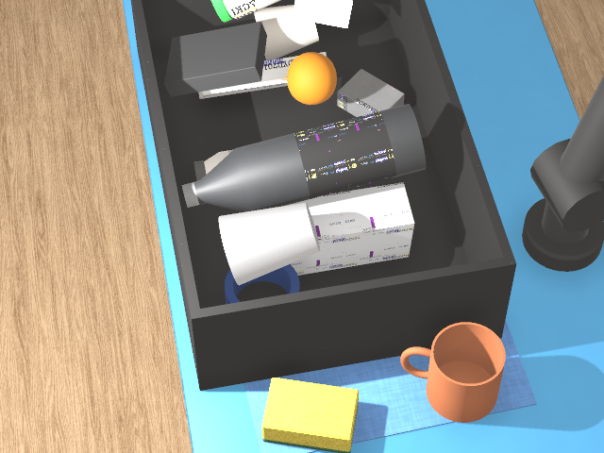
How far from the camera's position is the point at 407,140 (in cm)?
188.9

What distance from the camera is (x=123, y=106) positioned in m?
3.00

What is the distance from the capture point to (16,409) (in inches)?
101.86

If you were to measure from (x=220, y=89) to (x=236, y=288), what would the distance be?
30.6 centimetres

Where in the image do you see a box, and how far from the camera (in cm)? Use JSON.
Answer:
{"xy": [359, 227], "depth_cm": 193.1}

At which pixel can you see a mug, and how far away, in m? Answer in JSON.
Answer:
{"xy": [462, 363], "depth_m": 1.917}

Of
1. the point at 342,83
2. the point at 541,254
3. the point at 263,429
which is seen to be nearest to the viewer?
the point at 263,429

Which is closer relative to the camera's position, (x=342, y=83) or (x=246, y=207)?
(x=246, y=207)

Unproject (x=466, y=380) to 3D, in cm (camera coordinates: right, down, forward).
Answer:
(21.1, 19.8, 190.2)

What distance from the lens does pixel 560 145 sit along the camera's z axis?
192.7cm

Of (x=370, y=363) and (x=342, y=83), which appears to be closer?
(x=370, y=363)

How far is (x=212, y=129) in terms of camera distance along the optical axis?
2151 millimetres

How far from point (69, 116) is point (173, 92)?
0.96m

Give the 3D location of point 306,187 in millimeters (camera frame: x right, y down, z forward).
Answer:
(5, -50, 1894)

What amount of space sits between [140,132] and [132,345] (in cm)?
49.7

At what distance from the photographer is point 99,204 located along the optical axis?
2851 mm

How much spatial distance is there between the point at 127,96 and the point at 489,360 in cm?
134.2

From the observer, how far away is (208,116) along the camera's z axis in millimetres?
2166

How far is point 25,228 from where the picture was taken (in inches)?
110.90
